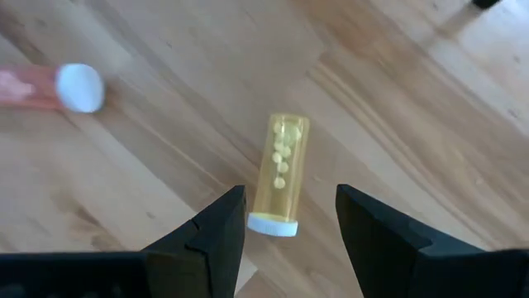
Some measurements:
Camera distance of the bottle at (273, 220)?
~149 mm

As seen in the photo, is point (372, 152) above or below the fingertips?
above

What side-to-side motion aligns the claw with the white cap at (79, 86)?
114 mm left

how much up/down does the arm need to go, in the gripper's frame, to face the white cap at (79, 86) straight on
37 mm up

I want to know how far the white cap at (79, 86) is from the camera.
~145 mm

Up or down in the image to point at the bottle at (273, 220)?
down

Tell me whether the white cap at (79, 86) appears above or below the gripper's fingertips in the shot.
above

